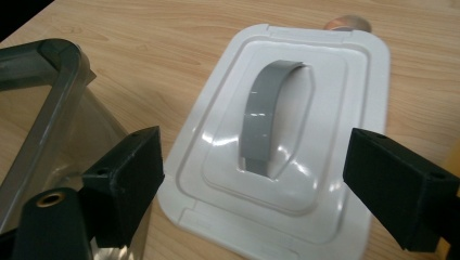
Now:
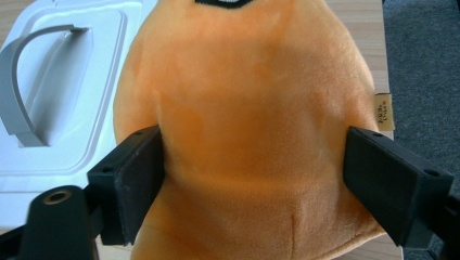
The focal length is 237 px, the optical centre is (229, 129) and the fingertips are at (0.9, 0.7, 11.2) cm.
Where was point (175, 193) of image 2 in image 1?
out of view
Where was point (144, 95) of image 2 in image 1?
out of view
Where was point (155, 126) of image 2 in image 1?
out of view
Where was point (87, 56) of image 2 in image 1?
[306, 95]
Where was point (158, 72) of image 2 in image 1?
out of view
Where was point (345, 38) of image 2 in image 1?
out of view
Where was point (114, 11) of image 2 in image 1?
[333, 55]
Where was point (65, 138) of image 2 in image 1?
[288, 175]
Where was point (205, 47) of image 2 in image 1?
out of view
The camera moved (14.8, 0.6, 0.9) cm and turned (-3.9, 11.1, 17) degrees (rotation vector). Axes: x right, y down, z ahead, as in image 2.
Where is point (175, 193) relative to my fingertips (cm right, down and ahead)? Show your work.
Match in image 1: out of view, so can't triangulate
Depth by eye ≈ 9.7 cm
Right of the camera = (x - centre x) · depth / focal length = (175 - 229) · 9.7 / 237 = -2.2 cm
Down from the camera = (y - centre y) · depth / focal length = (193 - 129) · 9.7 / 237 = 2.6 cm
Offset = (right, down, depth) - fingertips = (-2.2, 2.6, 9.7) - (0.9, 0.7, 11.2) = (-3.1, 1.9, -1.5) cm
Between the fingers? maybe
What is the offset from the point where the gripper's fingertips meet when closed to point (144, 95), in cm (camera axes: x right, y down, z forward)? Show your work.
Match in image 1: out of view, so can't triangulate
Depth by eye ≈ 10.4 cm
Right of the camera = (x - centre x) · depth / focal length = (144 - 229) · 10.4 / 237 = -3.7 cm
Down from the camera = (y - centre y) · depth / focal length = (95 - 129) · 10.4 / 237 = -1.5 cm
Offset = (right, down, depth) - fingertips = (-3.7, -1.5, 10.4) - (0.9, 0.7, 11.2) = (-4.6, -2.2, -0.8) cm
Between the fingers? no
